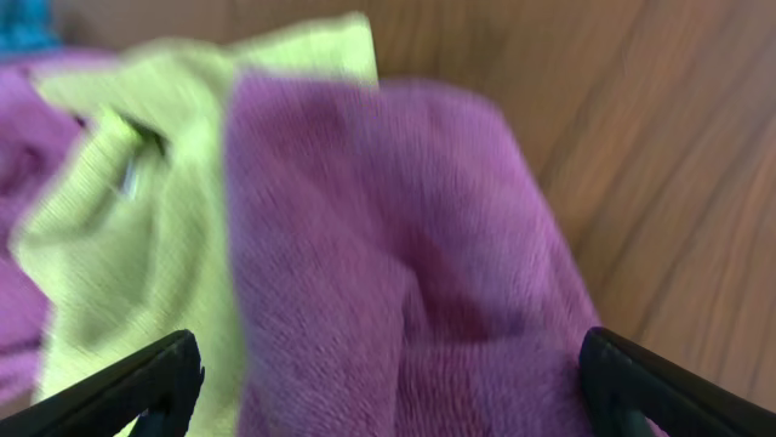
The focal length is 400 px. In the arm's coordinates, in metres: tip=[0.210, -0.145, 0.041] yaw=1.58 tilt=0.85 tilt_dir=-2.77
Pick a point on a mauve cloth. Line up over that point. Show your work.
Mauve cloth: at (416, 307)
Spot straight below the gripper: (383, 361)
Gap right in the picture ≈ 0.006 m
Gap up in the picture ≈ 0.014 m
Picture right, in the arm's axes = (cos(yaw), sin(yaw)) = (cos(1.58), sin(1.58)) = (-0.009, 1.000)
Picture up, in the arm's axes = (-sin(yaw), cos(yaw)) = (-1.000, -0.009)
Move = gap right × picture right + gap up × picture up = 0.006 × (-0.009, 1.000) + 0.014 × (-1.000, -0.009) = (-0.014, 0.006) m
New position = tip + move = (0.210, -0.145) + (-0.014, 0.006) = (0.196, -0.139) m
Length of the move = √((-0.014)² + 0.006²) = 0.015 m
Already lined up (within 0.02 m)? 0.015 < 0.02, so yes
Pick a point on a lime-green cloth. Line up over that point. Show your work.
Lime-green cloth: at (119, 240)
Spot straight below the gripper: (383, 361)
Gap right in the picture ≈ -0.121 m
Gap up in the picture ≈ 0.046 m
Picture right, in the arm's axes = (cos(yaw), sin(yaw)) = (cos(1.58), sin(1.58)) = (-0.009, 1.000)
Picture up, in the arm's axes = (-sin(yaw), cos(yaw)) = (-1.000, -0.009)
Move = gap right × picture right + gap up × picture up = -0.121 × (-0.009, 1.000) + 0.046 × (-1.000, -0.009) = (-0.045, -0.121) m
New position = tip + move = (0.210, -0.145) + (-0.045, -0.121) = (0.165, -0.266) m
Length of the move = √((-0.045)² + (-0.121)²) = 0.129 m
Already lined up (within 0.02 m)? 0.129 ≥ 0.02, so no
